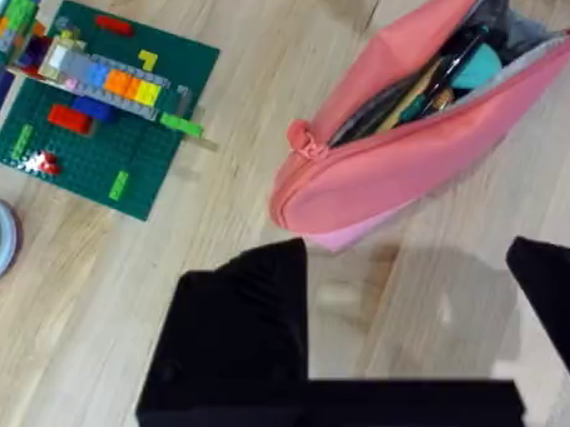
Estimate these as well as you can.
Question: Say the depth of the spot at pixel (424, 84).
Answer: Around 32.3 cm.

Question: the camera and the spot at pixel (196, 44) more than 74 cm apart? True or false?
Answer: False.

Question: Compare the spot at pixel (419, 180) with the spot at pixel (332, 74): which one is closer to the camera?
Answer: The spot at pixel (419, 180).

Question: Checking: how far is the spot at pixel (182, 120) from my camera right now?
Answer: Around 33.1 cm.

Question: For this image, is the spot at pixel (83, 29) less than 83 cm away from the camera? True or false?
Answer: True.

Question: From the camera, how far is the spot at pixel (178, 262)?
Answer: Around 37.3 cm.

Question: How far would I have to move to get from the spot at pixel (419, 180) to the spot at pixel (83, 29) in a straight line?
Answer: Around 32.8 cm.

